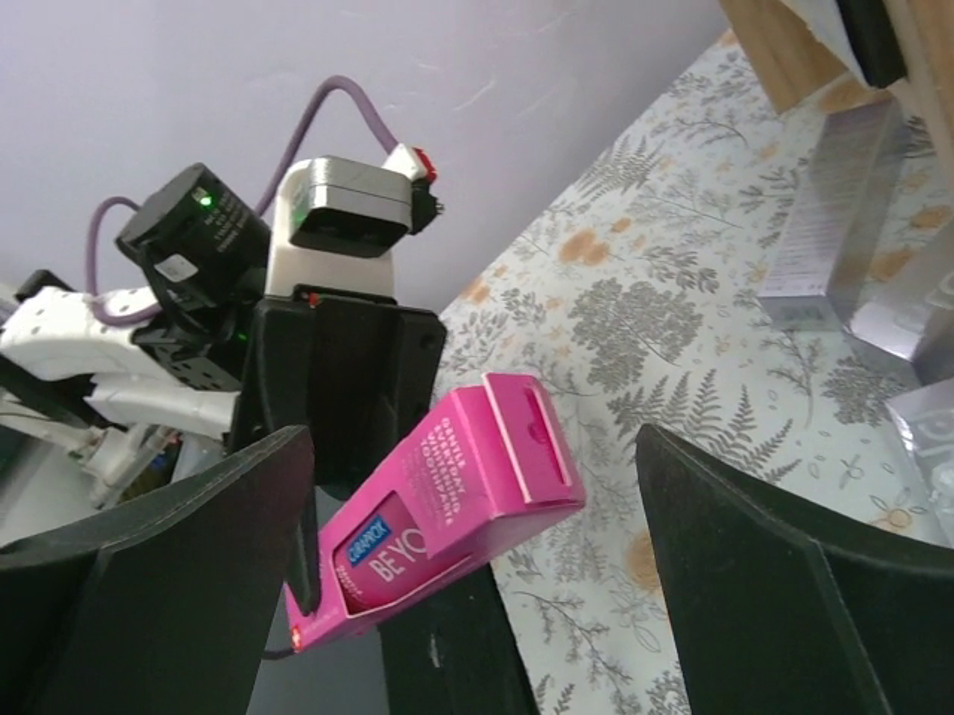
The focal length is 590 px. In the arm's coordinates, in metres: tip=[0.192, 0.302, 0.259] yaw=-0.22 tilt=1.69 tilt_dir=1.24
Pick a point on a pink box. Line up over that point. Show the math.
Pink box: pixel (485, 475)
Where the gripper would land: (472, 439)
Offset right in the picture: about 0.001 m
Offset up in the picture: about -0.009 m
Picture right, in the arm's axes = (cos(yaw), sin(yaw)) = (cos(-0.22), sin(-0.22)) = (0.976, -0.218)
Picture up, in the arm's axes = (-sin(yaw), cos(yaw)) = (0.218, 0.976)
Move = offset right * picture right + offset up * picture up = 0.001 * (0.976, -0.218) + (-0.009) * (0.218, 0.976) = (-0.001, -0.009) m
New position = tip + move = (0.192, 0.302) + (-0.001, -0.009) = (0.191, 0.293) m
Distance to move = sqrt((-0.001)^2 + (-0.009)^2) = 0.009 m
Lined up to begin with (within 0.02 m)? 0.009 < 0.02, so yes
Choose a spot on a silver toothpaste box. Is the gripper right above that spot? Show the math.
Silver toothpaste box: pixel (816, 276)
Where the gripper would land: (472, 439)
Offset right in the picture: about 0.103 m
Offset up in the picture: about 0.203 m
Picture right, in the arm's axes = (cos(yaw), sin(yaw)) = (cos(-0.22), sin(-0.22)) = (0.976, -0.218)
Picture up, in the arm's axes = (-sin(yaw), cos(yaw)) = (0.218, 0.976)
Move = offset right * picture right + offset up * picture up = 0.103 * (0.976, -0.218) + 0.203 * (0.218, 0.976) = (0.145, 0.176) m
New position = tip + move = (0.192, 0.302) + (0.145, 0.176) = (0.337, 0.478) m
Distance to move = sqrt(0.145^2 + 0.176^2) = 0.228 m
Lined up (within 0.02 m)? 0.228 >= 0.02, so no
